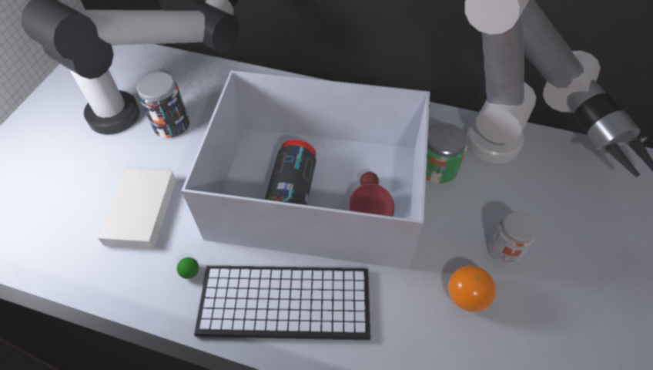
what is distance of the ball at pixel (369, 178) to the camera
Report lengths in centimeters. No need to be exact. Approx. 95 cm
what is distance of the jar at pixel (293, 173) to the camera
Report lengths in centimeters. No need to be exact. Approx. 91 cm
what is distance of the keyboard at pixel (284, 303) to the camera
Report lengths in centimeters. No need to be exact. Approx. 83 cm
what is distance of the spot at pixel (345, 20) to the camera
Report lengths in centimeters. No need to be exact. Approx. 143 cm
